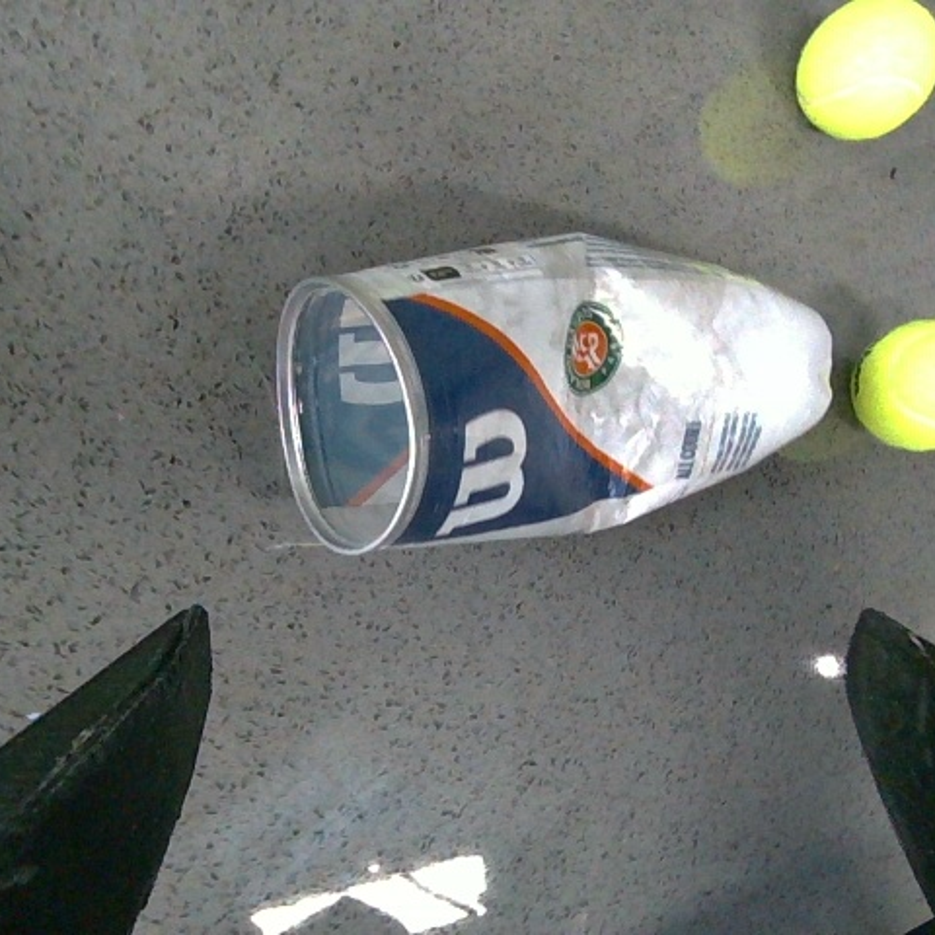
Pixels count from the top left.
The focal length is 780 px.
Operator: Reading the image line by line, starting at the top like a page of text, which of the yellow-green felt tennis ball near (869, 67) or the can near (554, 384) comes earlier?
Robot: The yellow-green felt tennis ball.
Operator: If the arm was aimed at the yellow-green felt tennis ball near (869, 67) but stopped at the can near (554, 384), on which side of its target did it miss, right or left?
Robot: Left.
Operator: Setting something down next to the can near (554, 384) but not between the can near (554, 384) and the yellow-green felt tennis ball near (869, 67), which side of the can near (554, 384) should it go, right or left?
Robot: Left.
